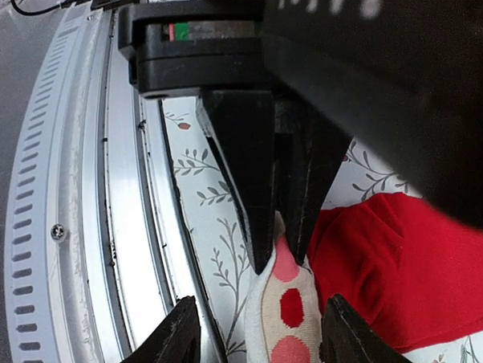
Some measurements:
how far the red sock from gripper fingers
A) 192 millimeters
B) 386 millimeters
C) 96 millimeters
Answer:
C
